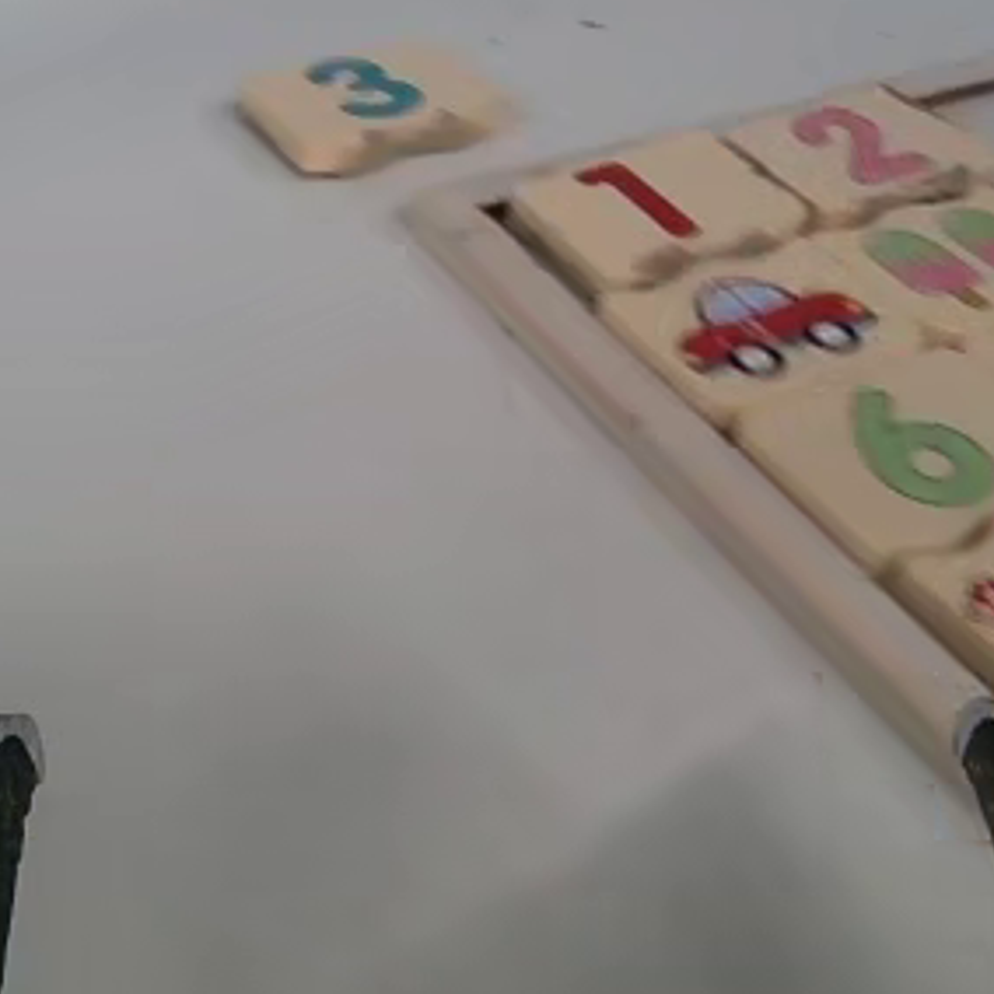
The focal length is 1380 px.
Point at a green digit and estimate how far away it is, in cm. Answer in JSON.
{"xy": [929, 460], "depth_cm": 16.0}
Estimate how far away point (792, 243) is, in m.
0.190
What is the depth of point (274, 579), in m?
0.148
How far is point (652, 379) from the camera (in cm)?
17.1
